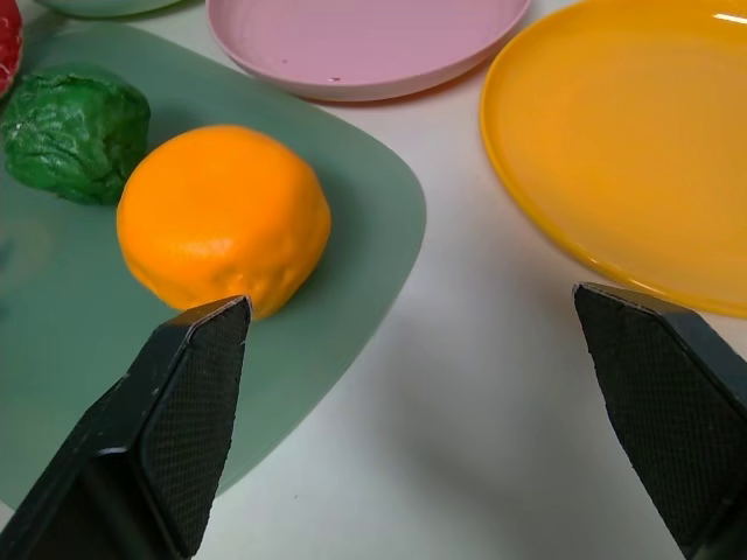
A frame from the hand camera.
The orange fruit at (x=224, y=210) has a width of 0.071 meters.
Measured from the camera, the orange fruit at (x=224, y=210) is 0.148 meters away.
